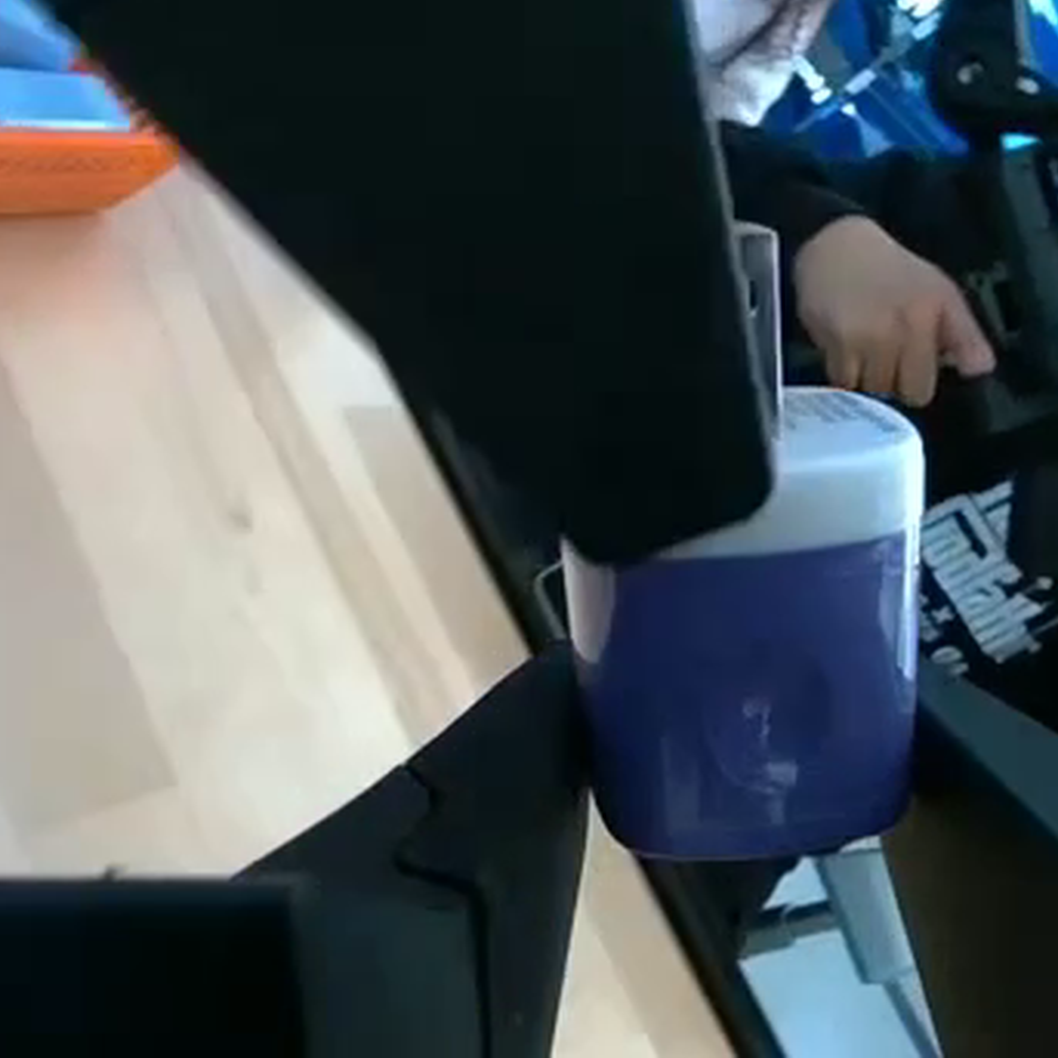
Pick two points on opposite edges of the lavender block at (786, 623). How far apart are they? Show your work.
Physical span ≈ 2.7 cm
Endpoints: (575, 623), (917, 623)
Span in the image = 917 − 575 = 342 px
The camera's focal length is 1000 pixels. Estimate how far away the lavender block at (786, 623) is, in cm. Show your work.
Depth = focal length × physical span ÷ span in the image = 1000 × 2.7 ÷ 342 = 7.9 cm
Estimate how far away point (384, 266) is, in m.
0.051
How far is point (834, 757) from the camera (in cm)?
7.8
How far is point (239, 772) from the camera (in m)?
0.318
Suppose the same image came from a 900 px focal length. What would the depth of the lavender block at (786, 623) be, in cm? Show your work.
Depth = focal length × physical span ÷ span in the image = 900 × 2.7 ÷ 342 = 7.1 cm
